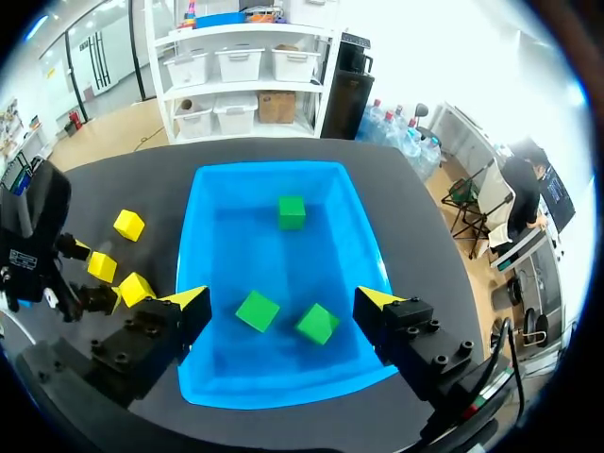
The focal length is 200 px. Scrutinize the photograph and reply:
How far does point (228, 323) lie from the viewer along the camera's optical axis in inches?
7.07

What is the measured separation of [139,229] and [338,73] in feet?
4.559

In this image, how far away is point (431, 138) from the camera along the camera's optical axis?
3.637 ft

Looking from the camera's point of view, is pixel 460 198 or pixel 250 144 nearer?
pixel 250 144

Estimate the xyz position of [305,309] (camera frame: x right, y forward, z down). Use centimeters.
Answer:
(1.6, 19.6, 9.4)

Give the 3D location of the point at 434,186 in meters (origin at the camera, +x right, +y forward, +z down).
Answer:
(1.358, 1.506, -0.320)

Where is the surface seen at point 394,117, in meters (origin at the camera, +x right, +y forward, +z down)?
(0.835, 1.283, -0.823)

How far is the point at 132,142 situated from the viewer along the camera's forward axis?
4.852 feet

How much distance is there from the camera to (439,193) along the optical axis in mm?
1458

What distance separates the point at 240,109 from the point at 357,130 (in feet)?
3.079

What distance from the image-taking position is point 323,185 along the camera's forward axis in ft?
0.800

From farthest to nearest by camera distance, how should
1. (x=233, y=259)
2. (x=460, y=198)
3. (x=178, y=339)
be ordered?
(x=460, y=198) → (x=233, y=259) → (x=178, y=339)

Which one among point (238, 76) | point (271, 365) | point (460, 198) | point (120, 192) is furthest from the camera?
point (460, 198)

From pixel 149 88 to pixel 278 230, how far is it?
347.4 cm

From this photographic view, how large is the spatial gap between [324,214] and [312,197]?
0.028 metres

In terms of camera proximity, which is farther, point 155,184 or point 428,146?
point 428,146

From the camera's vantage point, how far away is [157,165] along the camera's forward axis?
11.86 inches

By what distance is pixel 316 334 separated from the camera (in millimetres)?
151

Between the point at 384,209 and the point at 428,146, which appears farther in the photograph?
the point at 428,146

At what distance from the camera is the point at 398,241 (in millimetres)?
259

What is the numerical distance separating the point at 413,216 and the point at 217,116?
4.609 feet

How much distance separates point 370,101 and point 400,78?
0.413 m

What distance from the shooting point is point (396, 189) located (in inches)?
12.64
